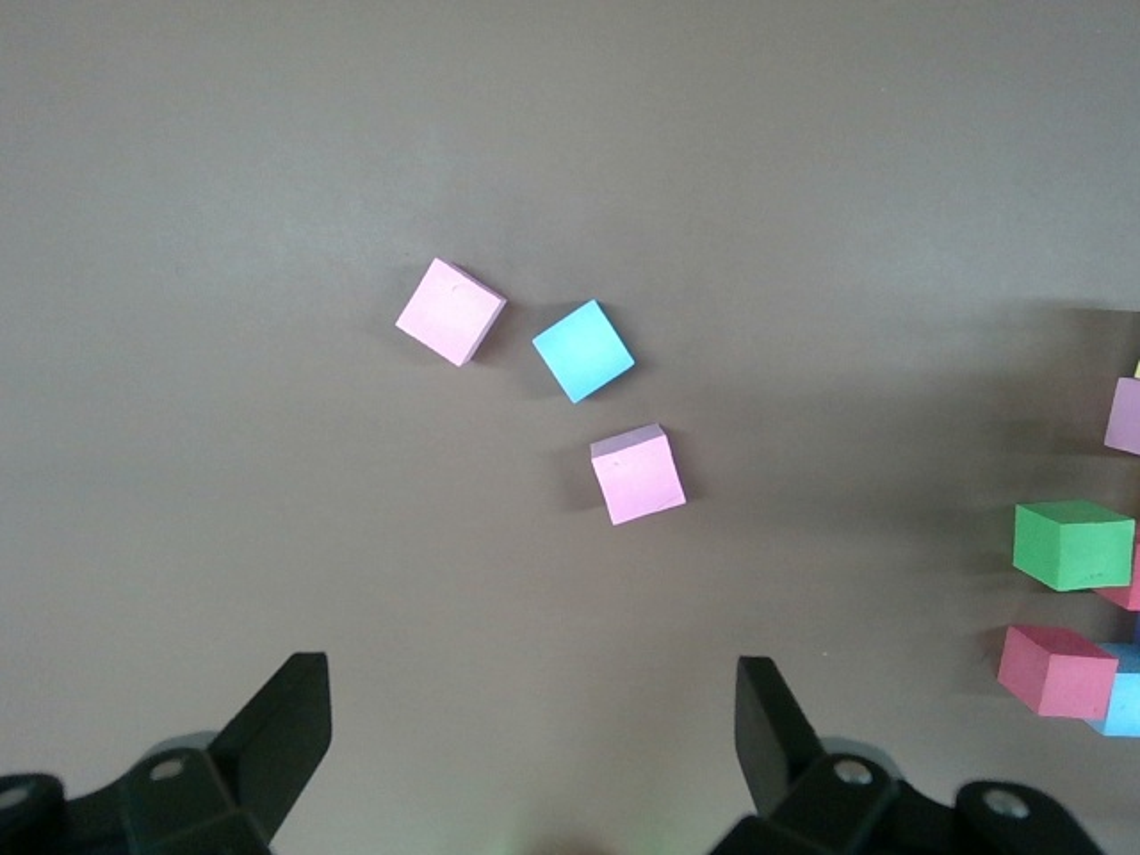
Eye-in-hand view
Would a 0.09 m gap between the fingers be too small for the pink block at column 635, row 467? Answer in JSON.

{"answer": false}

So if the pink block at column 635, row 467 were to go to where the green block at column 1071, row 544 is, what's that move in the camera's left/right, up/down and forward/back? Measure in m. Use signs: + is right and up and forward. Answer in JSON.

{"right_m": 0.366, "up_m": -0.065, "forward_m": 0.008}

